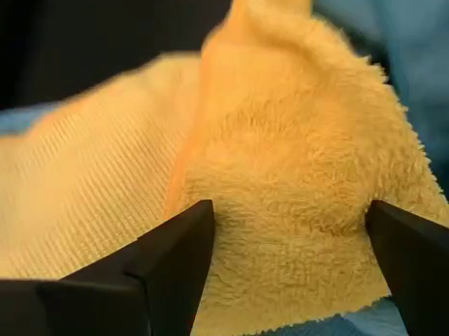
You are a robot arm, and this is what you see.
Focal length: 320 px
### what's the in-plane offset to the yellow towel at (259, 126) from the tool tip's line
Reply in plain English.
12 millimetres to the left and 29 millimetres up to line up with the yellow towel at (259, 126).

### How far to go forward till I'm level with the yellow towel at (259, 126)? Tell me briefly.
The yellow towel at (259, 126): 17 millimetres.

